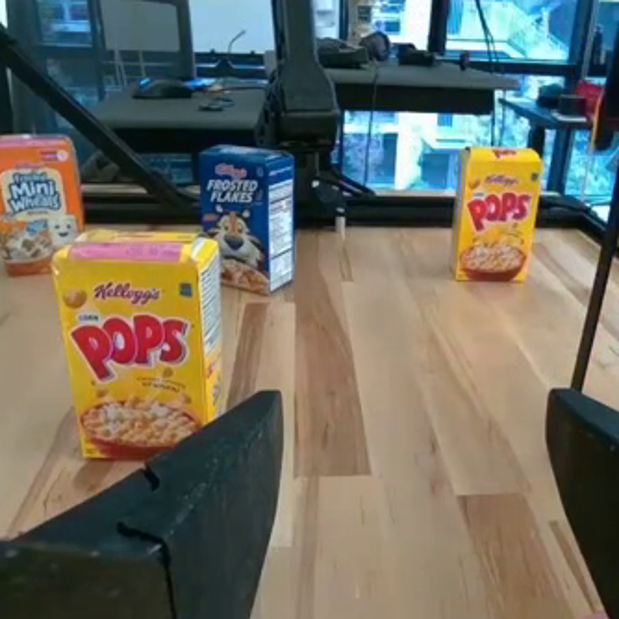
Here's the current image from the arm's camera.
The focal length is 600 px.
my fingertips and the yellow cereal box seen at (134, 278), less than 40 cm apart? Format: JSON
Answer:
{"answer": true}
